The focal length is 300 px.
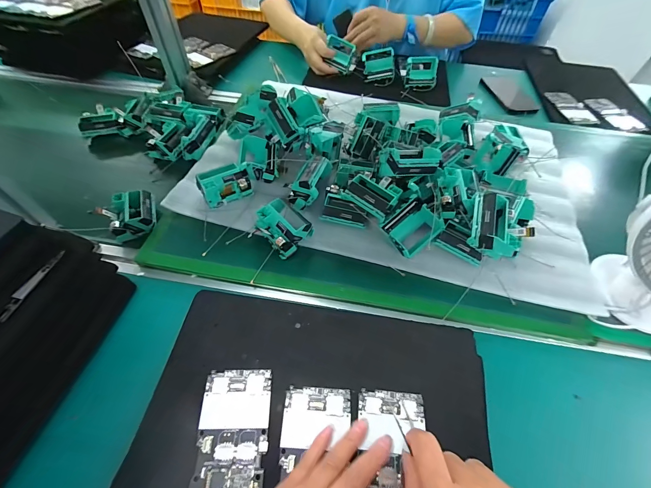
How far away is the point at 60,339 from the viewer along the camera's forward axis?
1.004 ft

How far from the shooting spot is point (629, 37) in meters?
1.320

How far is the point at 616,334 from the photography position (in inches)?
15.43

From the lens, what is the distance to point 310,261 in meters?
0.429

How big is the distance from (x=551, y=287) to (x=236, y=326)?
1.360ft

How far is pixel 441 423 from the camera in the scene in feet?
0.993

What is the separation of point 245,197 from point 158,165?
21.0 centimetres

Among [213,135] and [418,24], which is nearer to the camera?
[213,135]

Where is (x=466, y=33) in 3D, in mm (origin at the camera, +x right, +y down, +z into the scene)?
(373, -555, 795)

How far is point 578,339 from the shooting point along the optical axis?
1.235 feet

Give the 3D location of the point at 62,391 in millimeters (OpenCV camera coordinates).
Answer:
(-279, 156, 318)

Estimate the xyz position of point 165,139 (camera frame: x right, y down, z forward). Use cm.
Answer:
(-28.7, -18.7, 53.9)

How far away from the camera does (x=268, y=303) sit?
1.217 feet

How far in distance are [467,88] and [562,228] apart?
19.68 inches

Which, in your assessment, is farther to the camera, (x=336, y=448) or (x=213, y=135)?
(x=213, y=135)

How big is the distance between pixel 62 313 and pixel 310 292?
0.895ft

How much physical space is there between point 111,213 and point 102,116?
0.256 m

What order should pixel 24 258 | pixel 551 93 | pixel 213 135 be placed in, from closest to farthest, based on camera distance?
1. pixel 24 258
2. pixel 213 135
3. pixel 551 93

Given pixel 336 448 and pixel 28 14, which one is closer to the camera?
pixel 336 448

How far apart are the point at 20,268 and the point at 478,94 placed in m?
0.881

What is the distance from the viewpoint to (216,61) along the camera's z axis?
700 millimetres

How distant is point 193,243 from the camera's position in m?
0.429

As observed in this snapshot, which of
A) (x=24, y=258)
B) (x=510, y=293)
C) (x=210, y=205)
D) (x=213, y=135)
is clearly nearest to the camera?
(x=24, y=258)
